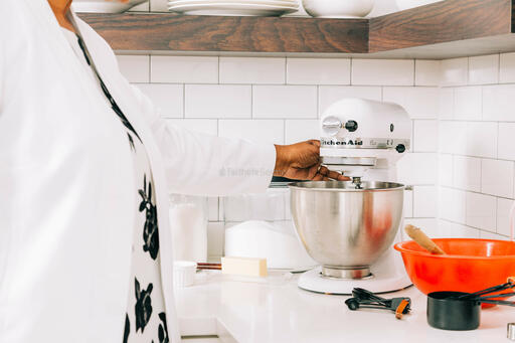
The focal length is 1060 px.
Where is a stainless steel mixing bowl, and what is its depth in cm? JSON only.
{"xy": [346, 223], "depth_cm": 197.1}
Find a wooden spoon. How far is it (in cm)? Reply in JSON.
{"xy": [423, 239], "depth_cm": 185.1}
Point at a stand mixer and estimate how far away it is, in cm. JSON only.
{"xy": [358, 201], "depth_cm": 196.6}
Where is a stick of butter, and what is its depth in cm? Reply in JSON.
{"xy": [244, 267], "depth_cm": 212.8}
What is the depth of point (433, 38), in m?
1.916
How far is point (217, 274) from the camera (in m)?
2.215
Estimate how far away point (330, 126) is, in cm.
203.9
